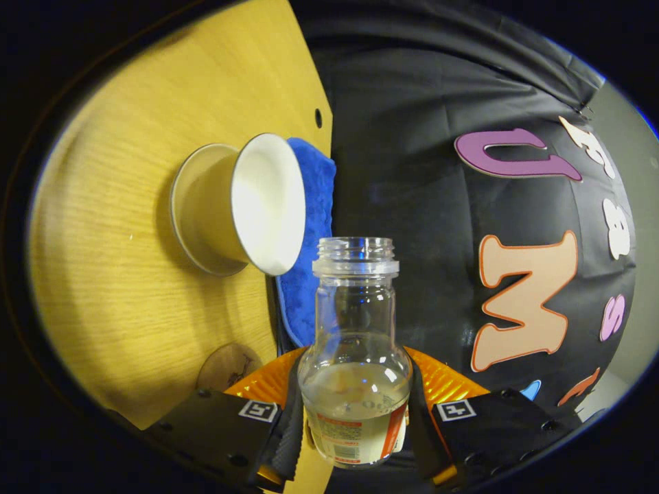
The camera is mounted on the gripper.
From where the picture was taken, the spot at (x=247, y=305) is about 0.231 metres away.
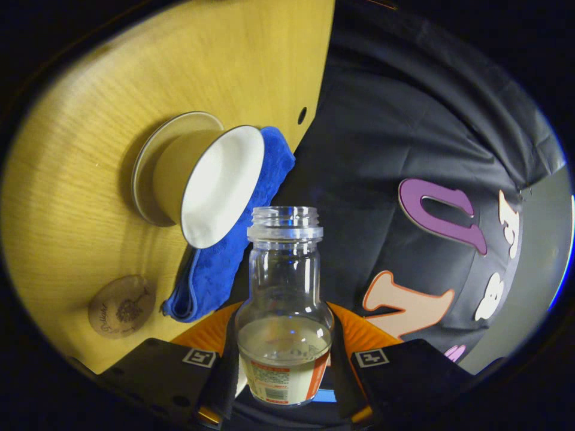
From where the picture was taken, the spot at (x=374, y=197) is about 0.501 metres away.
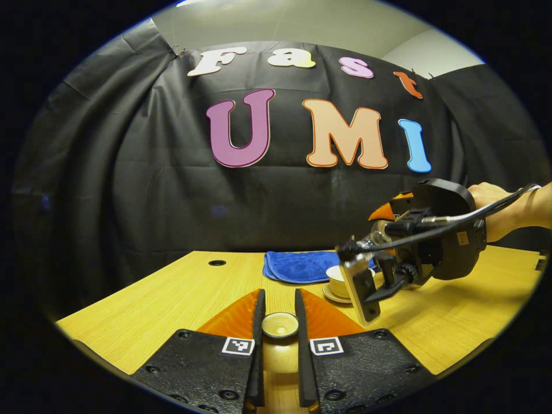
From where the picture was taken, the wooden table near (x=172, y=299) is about 0.255 metres away.
